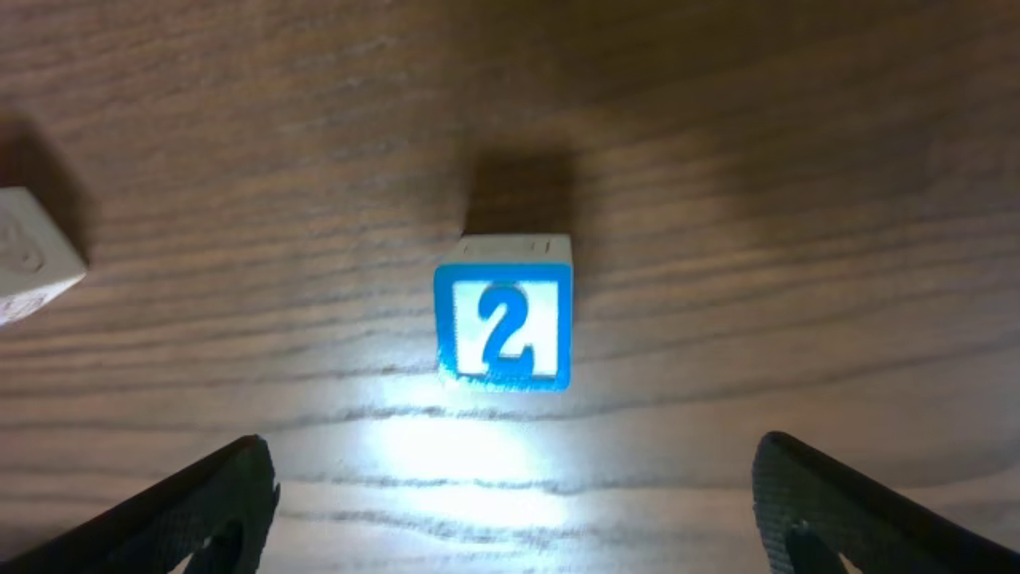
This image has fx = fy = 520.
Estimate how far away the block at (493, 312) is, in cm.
11.5
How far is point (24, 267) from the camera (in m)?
0.14
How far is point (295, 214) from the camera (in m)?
0.14
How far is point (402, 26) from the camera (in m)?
0.13
